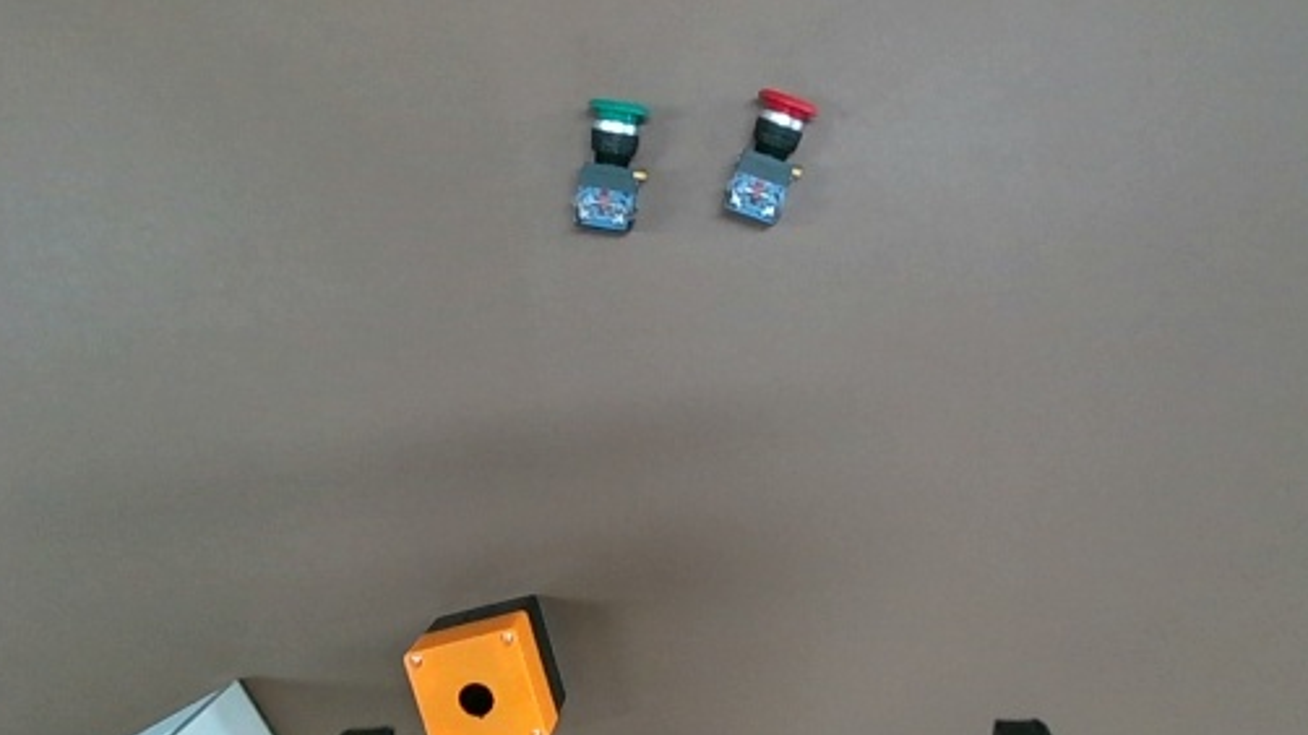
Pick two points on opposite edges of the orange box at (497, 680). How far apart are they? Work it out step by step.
Physical size ≈ 8.4 cm
Endpoints: (418, 703), (553, 664)
Apparent size = √((553 − 418)² + (703 − 664)²) = 141 px
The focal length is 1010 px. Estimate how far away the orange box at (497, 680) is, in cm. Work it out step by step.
Depth = focal length × physical size / apparent size = 1010 × 8.4 / 141 = 60.2 cm
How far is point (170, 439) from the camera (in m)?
0.661
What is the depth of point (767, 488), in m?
0.666
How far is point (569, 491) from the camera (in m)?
0.666
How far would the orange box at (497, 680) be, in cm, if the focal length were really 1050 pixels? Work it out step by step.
Depth = focal length × physical size / apparent size = 1050 × 8.4 / 141 = 62.6 cm
